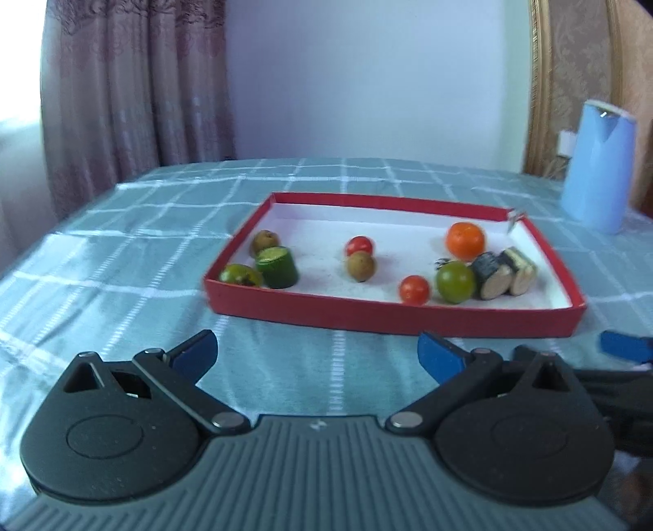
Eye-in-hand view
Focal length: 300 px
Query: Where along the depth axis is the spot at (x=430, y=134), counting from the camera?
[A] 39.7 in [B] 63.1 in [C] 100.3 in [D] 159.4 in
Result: [A]
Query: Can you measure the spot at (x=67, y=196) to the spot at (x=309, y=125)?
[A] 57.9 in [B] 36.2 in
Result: [B]
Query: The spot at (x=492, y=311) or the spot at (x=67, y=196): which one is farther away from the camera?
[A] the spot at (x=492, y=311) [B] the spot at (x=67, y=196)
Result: [B]
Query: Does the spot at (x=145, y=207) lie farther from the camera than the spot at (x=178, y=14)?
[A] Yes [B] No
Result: [B]
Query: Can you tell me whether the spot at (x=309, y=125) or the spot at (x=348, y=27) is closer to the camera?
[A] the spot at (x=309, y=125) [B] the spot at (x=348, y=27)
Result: [B]
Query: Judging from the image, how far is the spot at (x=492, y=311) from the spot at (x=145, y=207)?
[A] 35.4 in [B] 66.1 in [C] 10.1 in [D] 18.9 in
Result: [D]
